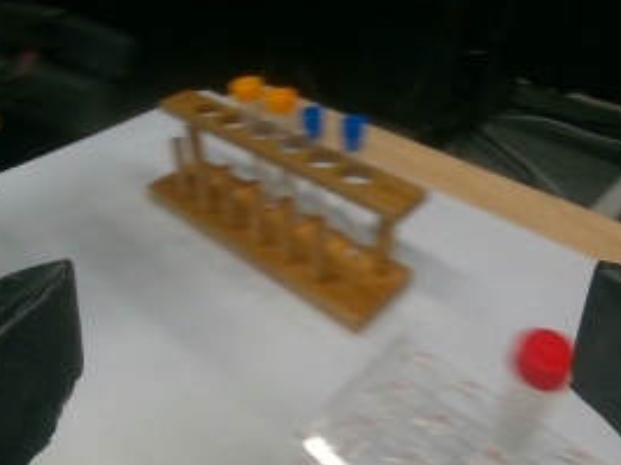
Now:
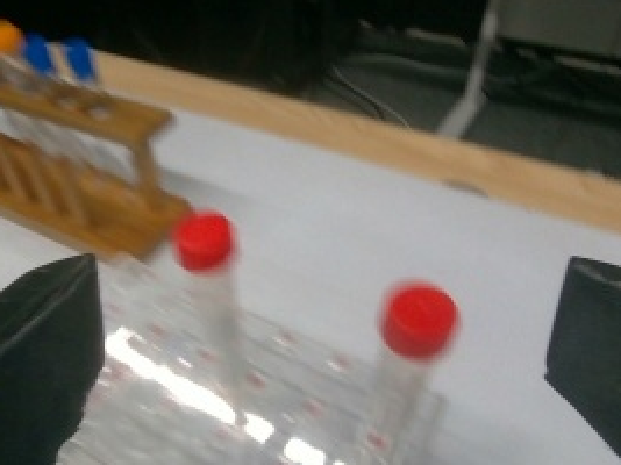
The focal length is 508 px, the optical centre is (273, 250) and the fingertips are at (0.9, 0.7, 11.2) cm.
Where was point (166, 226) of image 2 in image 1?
[389, 291]
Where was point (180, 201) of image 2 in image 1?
[404, 269]
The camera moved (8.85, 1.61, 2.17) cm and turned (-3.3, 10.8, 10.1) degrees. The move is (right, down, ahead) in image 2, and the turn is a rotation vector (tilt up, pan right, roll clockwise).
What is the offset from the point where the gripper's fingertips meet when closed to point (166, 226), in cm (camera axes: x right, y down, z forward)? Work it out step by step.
Match in image 1: (389, 291)
Lens distortion: small
Corrected for the turn = (389, 291) rotated by (3.3, -10.8, -10.1) degrees = (294, 249)
Parallax in x = 294 - 166 = 128 px
Pixels from centre = 294 - 273 = 21 px
Depth = (focal length × move right - pixels from centre × move ahead) / parallax = (508 × 8.85 - 21 × 2.17) / 128 = (4495.8 - 45.57) / 128 = 4450.23 / 128 = 34.8 cm
Right of the camera = (x - centre x) × depth / focal length = (166 - 273) × 34.8 / 508 = -7.3 cm
Down from the camera = (y - centre y) × depth / focal length = (226 - 250) × 34.8 / 508 = -1.6 cm
Offset = (right, down, depth) - fingertips = (-7.3, -1.6, 34.8) - (0.9, 0.7, 11.2) = (-8.2, -2.3, 23.6) cm
Between the fingers? no
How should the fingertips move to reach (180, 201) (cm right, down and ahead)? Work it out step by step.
Match in image 1: (404, 269)
Lens distortion: small
Corrected for the turn = (404, 269) rotated by (3.3, -10.8, -10.1) degrees = (305, 225)
Parallax in x = 305 - 180 = 125 px
Pixels from centre = 305 - 273 = 32 px
Depth = (focal length × move right - pixels from centre × move ahead) / parallax = (508 × 8.85 - 32 × 2.17) / 125 = (4495.8 - 69.44) / 125 = 4426.36 / 125 = 35.4 cm
Right of the camera = (x - centre x) × depth / focal length = (180 - 273) × 35.4 / 508 = -6.5 cm
Down from the camera = (y - centre y) × depth / focal length = (201 - 250) × 35.4 / 508 = -3.4 cm
Offset = (right, down, depth) - fingertips = (-6.5, -3.4, 35.4) - (0.9, 0.7, 11.2) = (-7.4, -4.1, 24.2) cm
Between the fingers? no
